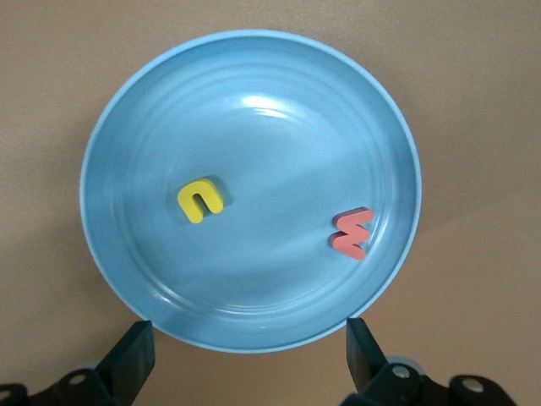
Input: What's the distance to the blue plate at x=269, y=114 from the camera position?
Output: ~7.6in
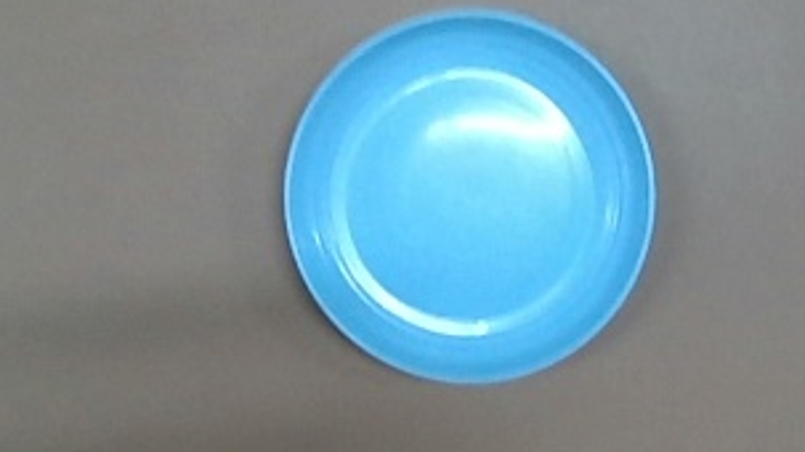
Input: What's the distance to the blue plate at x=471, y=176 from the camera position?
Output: ~22.3in
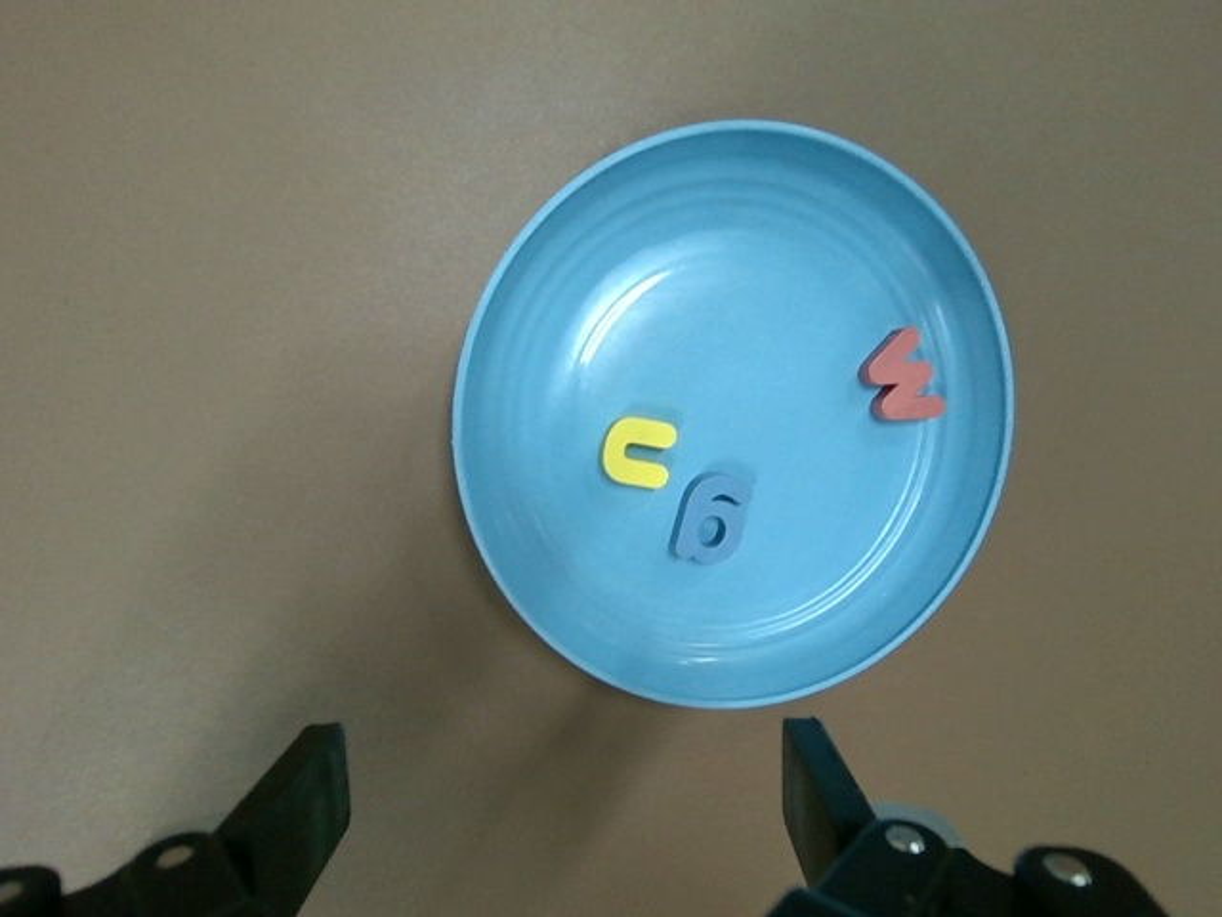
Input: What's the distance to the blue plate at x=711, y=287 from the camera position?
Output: ~10.2in
